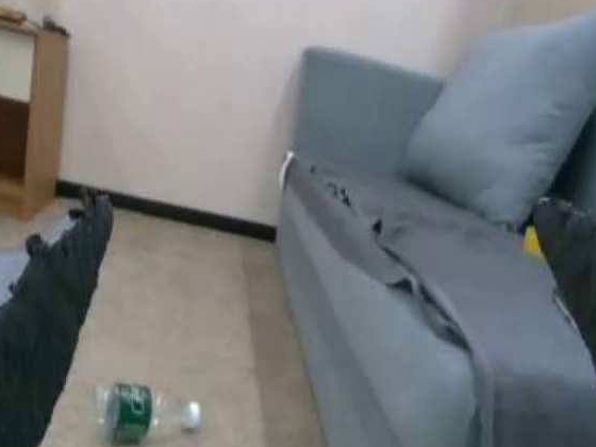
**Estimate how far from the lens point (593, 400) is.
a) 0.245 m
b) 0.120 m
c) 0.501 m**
c)

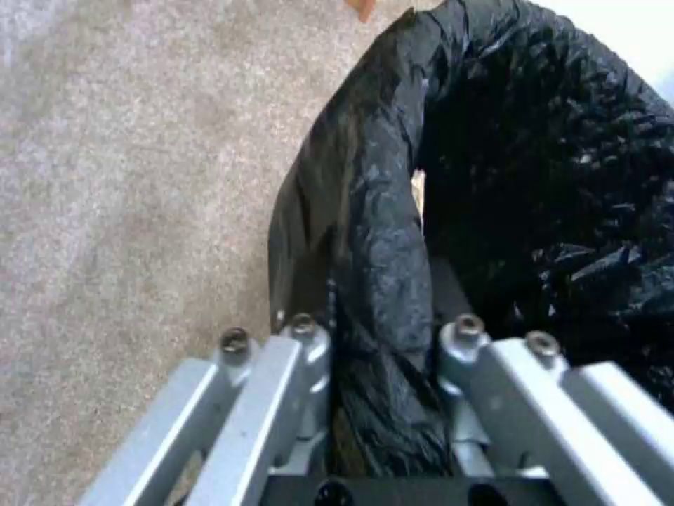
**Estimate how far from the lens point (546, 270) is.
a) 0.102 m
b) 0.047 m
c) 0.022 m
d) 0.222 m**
d)

